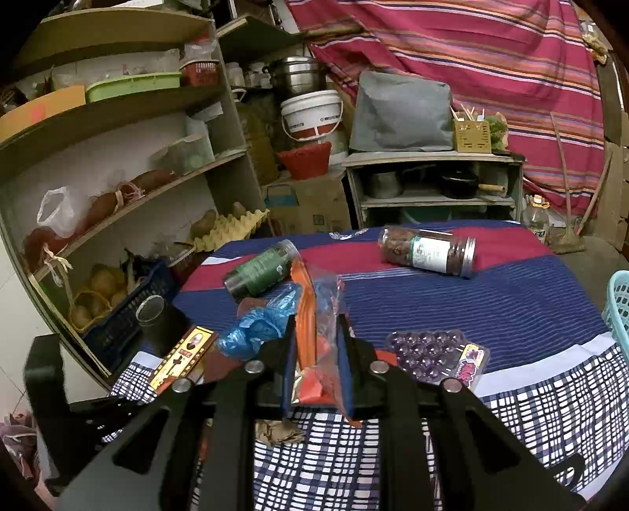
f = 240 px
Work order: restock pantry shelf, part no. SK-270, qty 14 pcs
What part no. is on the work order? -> The part number is SK-270.
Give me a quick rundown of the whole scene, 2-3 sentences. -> A black gripper is reaching over a table covered with a red, blue and checked cloth, with jars, a pack of grapes and some plastic-wrapped items on it. Curved shelves with produce and baskets stand on the left, and a low cabinet with pots is at the back. A pink striped cloth hangs on the wall behind.
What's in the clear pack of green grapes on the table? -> The grapes in that pack are dark purple, not green.
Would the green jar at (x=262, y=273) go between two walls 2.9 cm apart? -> No
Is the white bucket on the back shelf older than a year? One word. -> Unknown
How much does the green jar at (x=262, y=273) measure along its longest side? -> 13.0 cm
